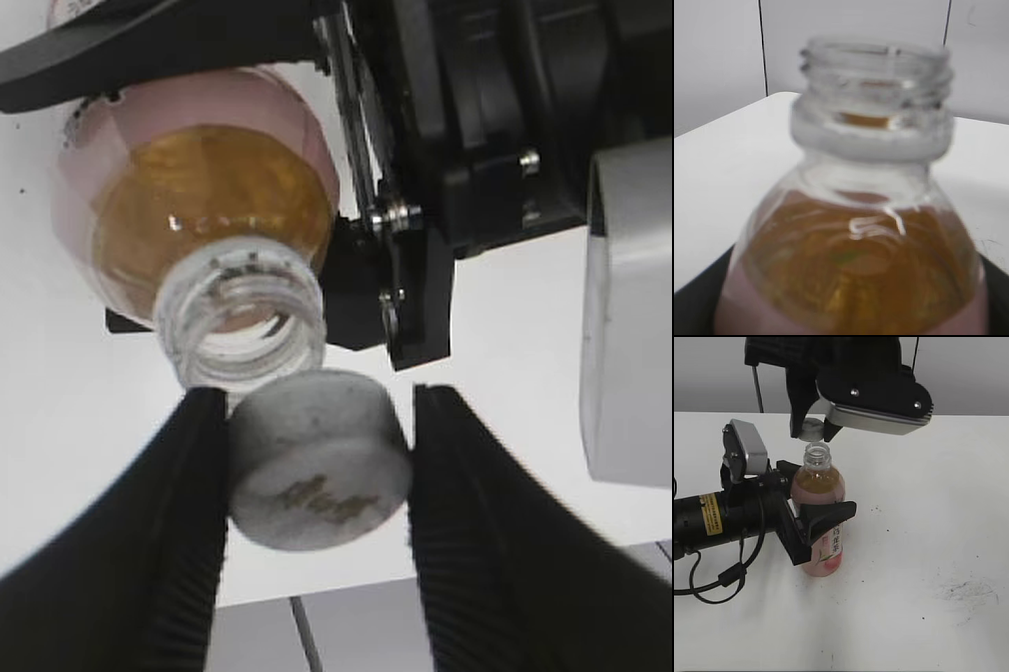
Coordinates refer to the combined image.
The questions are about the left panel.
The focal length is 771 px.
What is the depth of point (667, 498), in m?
0.625
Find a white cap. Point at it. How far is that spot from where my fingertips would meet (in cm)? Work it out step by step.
Where the fingertips would meet: pixel (323, 450), depth ≈ 12.1 cm
White cap: pixel (315, 462), depth ≈ 10.5 cm
Forward = object depth − fingertip depth = 10.5 − 12.1 = -1.6 cm
Right of the fingertips ≈ -0.1 cm
Down from the fingertips ≈ -0.2 cm
Total distance = √(forward² + right² + down²) = √((-1.6)² + (-0.1)² + (-0.2)²) = 1.6 cm
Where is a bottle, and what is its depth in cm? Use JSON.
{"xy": [209, 208], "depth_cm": 13.6}
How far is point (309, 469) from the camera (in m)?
0.106
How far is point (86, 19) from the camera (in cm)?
15.6
